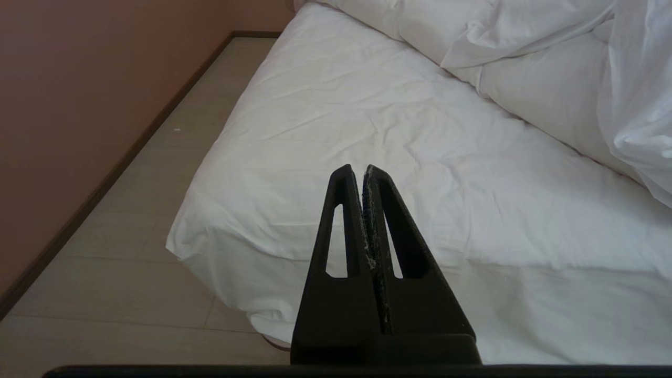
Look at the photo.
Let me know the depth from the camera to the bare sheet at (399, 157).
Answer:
0.511 m.
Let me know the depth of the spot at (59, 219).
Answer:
1.100 m.
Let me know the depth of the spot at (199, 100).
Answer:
1.761 m.
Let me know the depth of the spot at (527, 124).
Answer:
0.583 m.
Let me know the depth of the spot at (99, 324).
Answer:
0.921 m.
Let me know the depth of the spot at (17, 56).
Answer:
0.943 m.
